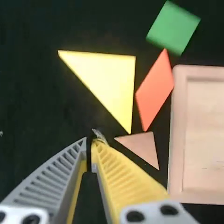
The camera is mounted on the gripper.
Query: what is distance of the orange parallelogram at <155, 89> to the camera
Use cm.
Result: roughly 18 centimetres
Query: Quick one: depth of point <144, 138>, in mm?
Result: roughly 186 millimetres
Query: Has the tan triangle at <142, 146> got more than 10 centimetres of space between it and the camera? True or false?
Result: true
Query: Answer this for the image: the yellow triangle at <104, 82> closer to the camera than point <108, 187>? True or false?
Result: false
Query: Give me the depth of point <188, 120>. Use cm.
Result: roughly 19 centimetres
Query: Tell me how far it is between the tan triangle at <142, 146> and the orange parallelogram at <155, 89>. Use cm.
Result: roughly 5 centimetres
